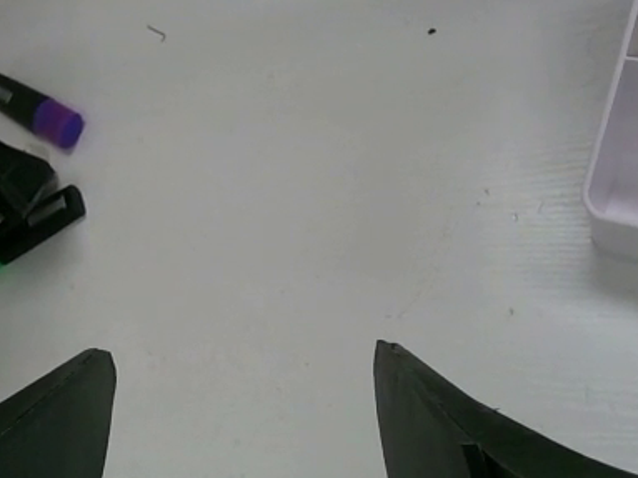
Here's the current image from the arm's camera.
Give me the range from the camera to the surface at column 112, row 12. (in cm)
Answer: Roughly 45.2cm from the viewpoint.
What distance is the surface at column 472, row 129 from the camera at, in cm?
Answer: 33.5cm, roughly.
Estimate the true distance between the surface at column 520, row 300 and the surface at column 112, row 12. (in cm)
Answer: Roughly 33.2cm.
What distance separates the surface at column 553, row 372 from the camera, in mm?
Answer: The surface at column 553, row 372 sits about 297mm away.
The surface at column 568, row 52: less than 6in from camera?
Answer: No
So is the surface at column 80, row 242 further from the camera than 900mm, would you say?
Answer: No
